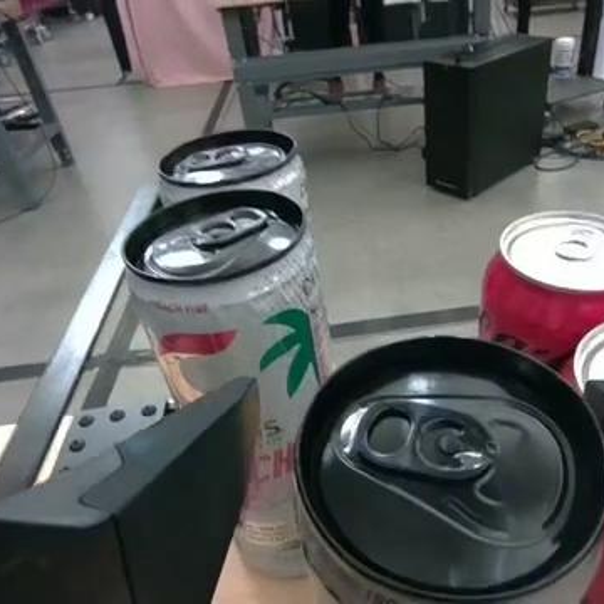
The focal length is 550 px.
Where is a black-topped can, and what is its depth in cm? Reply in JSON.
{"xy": [455, 475], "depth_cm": 9.2}
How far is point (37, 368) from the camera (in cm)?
170.5
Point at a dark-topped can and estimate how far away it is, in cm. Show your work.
Position in the image: (239, 158)
Edges: (160, 165), (304, 169)
Size in pixels = sqrt((304 - 160)**2 + (169 - 165)**2) = 144 px
True size ~ 5.5 cm
Depth = focal length * true size / size in pixels = 550 * 5.5 / 144 = 21.0 cm
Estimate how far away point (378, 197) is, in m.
2.452
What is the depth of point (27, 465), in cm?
12.2
